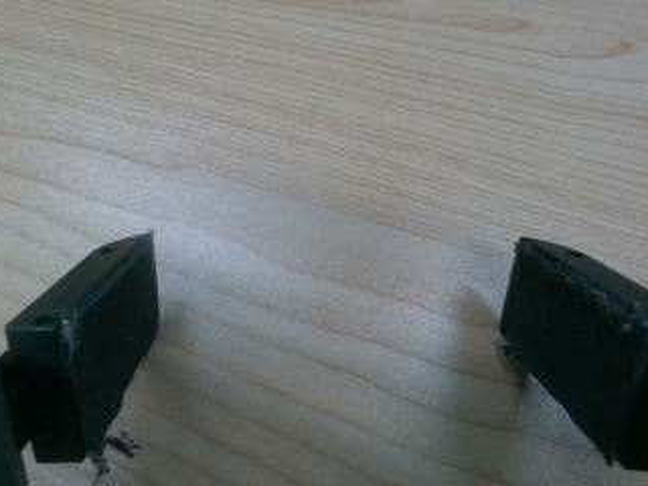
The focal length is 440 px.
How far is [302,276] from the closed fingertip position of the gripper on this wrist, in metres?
0.007

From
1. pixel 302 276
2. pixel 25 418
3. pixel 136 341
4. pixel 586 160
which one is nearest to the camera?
pixel 25 418

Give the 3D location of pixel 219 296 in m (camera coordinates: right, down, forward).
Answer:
(-0.025, 0.013, 0.103)

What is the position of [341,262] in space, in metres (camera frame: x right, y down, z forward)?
(0.004, 0.005, 0.110)

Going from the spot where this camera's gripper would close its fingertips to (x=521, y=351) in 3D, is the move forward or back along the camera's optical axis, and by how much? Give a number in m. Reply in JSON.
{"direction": "back", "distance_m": 0.020}

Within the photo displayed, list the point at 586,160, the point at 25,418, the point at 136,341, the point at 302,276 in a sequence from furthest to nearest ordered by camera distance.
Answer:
1. the point at 586,160
2. the point at 302,276
3. the point at 136,341
4. the point at 25,418

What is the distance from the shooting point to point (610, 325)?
6.7 cm

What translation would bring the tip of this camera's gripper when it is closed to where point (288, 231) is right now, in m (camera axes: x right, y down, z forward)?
(-0.008, -0.011, 0.000)

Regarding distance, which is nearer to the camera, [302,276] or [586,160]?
[302,276]

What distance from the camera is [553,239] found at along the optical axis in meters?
0.118

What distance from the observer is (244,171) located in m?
0.121

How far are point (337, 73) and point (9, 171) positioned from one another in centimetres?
10.1

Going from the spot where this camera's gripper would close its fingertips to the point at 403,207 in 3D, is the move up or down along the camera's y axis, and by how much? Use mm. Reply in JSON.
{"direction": "up", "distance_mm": 18}

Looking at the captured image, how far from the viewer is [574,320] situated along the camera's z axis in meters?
0.074

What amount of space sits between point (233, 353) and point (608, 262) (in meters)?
0.095

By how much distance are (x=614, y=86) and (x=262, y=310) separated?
0.429 ft

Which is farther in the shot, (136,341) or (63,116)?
(63,116)

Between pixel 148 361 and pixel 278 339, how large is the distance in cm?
2.9

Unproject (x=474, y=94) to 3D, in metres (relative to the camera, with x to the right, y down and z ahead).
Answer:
(0.046, -0.046, 0.140)

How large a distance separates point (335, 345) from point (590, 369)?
4.8 cm

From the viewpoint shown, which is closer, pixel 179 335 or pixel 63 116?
pixel 179 335

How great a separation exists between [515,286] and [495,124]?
64 millimetres

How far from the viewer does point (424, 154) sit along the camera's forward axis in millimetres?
127

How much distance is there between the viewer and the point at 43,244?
10.6 cm

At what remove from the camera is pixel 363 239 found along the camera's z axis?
113 millimetres

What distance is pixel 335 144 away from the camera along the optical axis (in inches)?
4.99

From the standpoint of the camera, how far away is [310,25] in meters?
0.151
